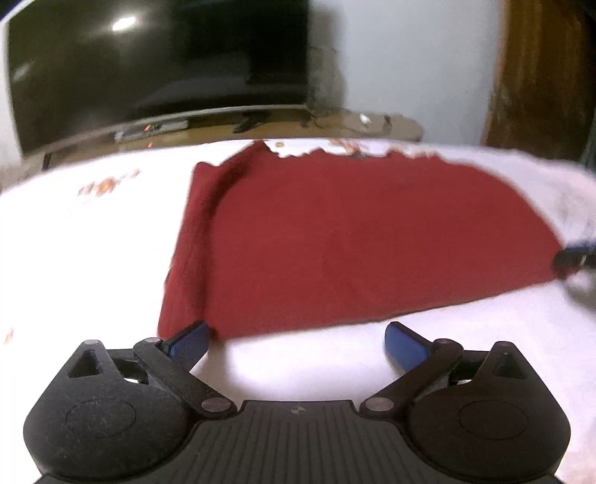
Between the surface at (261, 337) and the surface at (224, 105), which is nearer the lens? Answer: the surface at (261, 337)
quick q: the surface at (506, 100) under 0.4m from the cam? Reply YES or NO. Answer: NO
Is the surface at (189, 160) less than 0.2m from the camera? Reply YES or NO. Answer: NO
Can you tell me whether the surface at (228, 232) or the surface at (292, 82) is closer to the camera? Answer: the surface at (228, 232)
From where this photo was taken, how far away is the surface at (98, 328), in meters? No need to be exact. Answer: 0.16m
